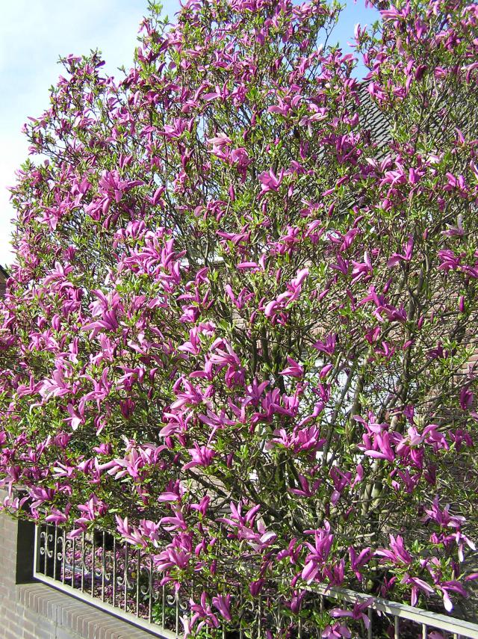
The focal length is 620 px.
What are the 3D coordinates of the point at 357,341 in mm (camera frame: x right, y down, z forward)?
(723, 132, 3787)

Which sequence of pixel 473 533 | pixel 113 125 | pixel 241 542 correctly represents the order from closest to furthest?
pixel 241 542 → pixel 473 533 → pixel 113 125

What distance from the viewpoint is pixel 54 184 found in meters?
5.48

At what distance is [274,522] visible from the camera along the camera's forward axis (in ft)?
12.5

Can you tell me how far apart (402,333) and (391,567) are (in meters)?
1.33

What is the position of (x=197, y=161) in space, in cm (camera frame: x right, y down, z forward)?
(-31, -118, 466)

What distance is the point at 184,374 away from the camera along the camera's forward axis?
3947 millimetres

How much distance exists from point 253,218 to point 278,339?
2.59 ft

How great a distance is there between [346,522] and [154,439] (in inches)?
53.6

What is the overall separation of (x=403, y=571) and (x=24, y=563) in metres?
4.50

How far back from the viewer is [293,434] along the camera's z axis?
10.3ft

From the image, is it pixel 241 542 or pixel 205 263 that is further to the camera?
pixel 205 263

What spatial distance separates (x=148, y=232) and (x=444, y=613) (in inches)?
135

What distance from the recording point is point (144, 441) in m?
4.34

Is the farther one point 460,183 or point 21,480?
point 21,480

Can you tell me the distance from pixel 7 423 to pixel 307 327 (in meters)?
2.30

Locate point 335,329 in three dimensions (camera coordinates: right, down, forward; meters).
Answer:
(0.64, 0.06, 4.14)

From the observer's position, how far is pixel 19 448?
14.9ft

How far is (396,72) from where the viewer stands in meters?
4.13

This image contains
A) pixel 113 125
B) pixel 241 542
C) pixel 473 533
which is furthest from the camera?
pixel 113 125

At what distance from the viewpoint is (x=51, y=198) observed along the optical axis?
17.6 feet

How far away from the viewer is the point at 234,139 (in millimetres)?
4062

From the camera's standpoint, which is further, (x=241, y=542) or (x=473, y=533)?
(x=473, y=533)
